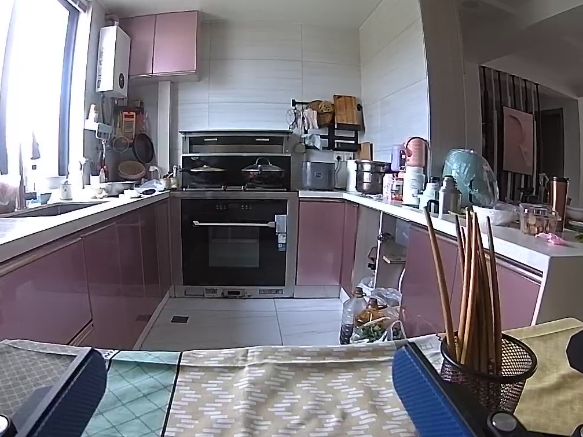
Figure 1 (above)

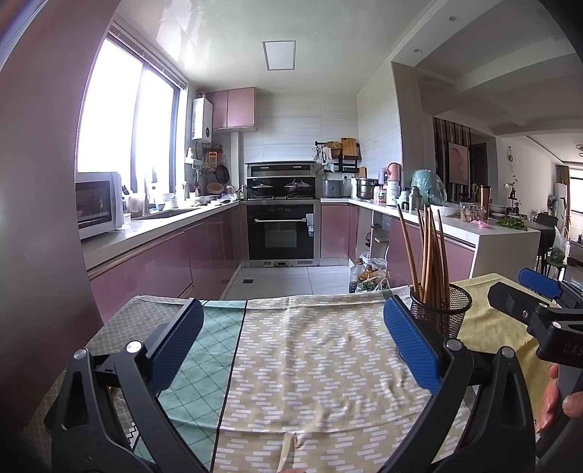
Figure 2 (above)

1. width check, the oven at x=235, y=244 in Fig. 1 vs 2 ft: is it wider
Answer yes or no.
yes
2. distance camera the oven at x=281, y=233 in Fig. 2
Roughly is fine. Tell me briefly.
Looking through the camera, the oven at x=281, y=233 in Fig. 2 is about 8 ft away.
